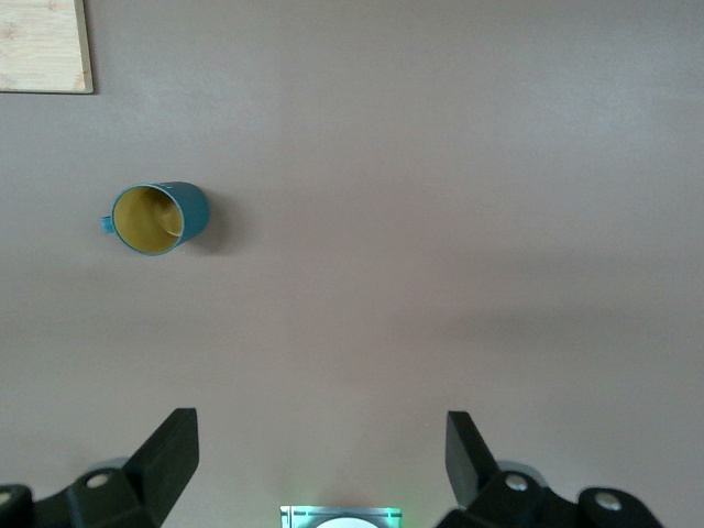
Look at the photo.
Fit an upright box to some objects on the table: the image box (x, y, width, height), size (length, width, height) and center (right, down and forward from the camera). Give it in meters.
1. blue mug: [101, 182, 109, 73], [0.095, 0.092, 0.090], [-0.232, -0.061, 0.528] m

